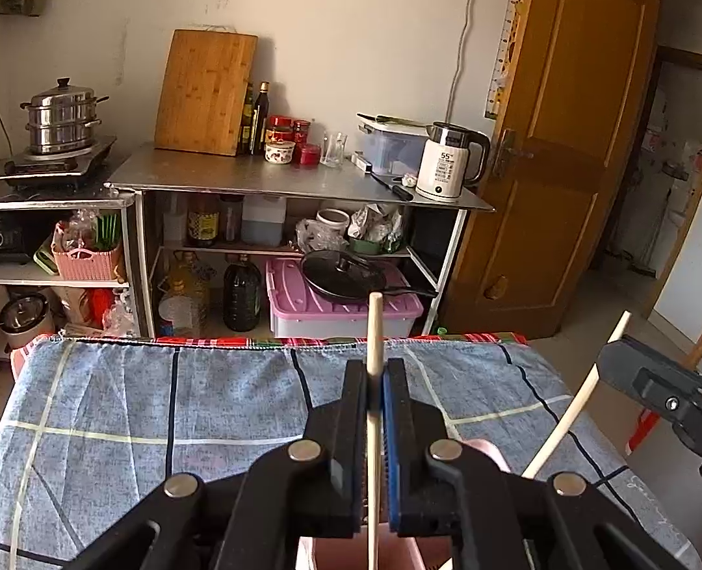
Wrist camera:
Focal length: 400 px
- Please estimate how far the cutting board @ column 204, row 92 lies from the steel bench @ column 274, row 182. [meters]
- approximately 0.46 meters
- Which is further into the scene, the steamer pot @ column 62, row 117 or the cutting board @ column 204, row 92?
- the cutting board
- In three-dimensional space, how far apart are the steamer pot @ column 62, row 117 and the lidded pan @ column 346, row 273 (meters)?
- approximately 1.06 meters
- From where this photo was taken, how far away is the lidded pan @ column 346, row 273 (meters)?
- approximately 1.35 meters
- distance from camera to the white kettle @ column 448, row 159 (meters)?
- approximately 1.15 meters
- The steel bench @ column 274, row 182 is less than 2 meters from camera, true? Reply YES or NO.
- YES
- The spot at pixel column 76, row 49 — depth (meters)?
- approximately 1.00 meters
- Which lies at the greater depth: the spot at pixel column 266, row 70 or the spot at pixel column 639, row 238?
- the spot at pixel column 639, row 238
